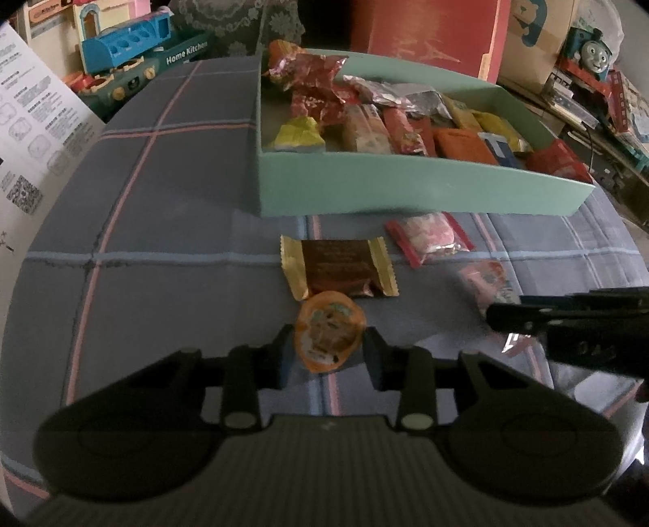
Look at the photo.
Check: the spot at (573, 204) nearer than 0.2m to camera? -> no
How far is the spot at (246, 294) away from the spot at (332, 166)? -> Taking depth into account, the spot at (246, 294) and the spot at (332, 166) are 0.098m apart.
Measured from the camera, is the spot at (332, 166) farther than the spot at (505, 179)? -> no
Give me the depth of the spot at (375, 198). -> Looking through the camera, the spot at (375, 198) is about 0.219m away.
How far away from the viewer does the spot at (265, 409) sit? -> The camera sees the spot at (265, 409) at a depth of 0.144m.
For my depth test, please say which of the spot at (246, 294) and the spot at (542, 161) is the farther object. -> Of the spot at (246, 294) and the spot at (542, 161), the more distant from the viewpoint is the spot at (542, 161).
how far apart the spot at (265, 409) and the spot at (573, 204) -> Between the spot at (265, 409) and the spot at (573, 204), the distance is 0.386m.
